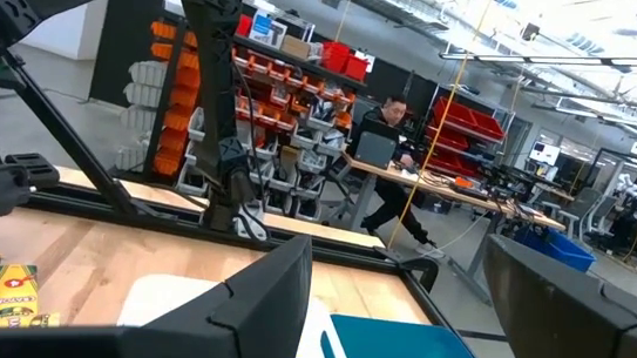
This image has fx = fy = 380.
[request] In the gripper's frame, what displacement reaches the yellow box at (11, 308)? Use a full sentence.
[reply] The hand-frame displacement from the fingertips to the yellow box at (11, 308) is 33.9 cm to the left, 17.7 cm down and 19.4 cm forward.
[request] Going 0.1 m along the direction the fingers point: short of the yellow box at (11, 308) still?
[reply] yes
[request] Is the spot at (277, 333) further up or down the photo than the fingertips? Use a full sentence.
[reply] The spot at (277, 333) is further down in the photo.
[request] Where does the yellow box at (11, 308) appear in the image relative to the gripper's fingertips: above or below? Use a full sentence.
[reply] In the image, the yellow box at (11, 308) is below the gripper's fingertips.
